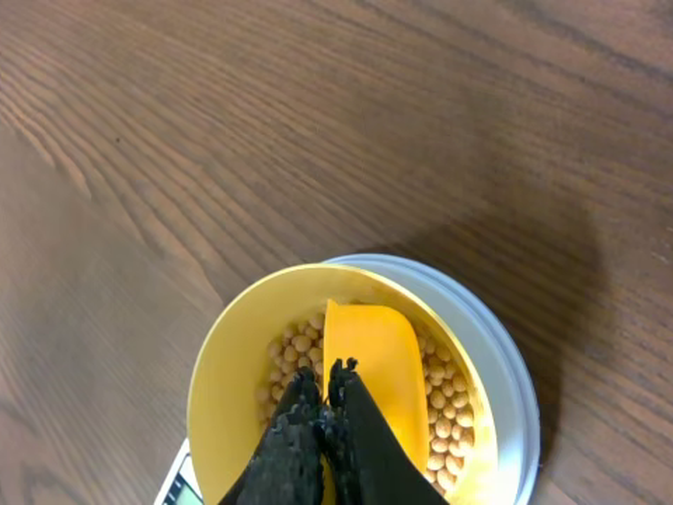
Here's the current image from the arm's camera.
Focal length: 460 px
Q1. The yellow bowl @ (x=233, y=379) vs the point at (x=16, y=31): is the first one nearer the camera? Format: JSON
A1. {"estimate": true}

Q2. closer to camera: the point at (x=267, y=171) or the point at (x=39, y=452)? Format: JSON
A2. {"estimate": "point at (x=267, y=171)"}

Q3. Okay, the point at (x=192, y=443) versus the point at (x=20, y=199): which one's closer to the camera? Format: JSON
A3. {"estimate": "point at (x=192, y=443)"}

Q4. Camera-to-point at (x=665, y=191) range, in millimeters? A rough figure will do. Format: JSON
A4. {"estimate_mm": 199}

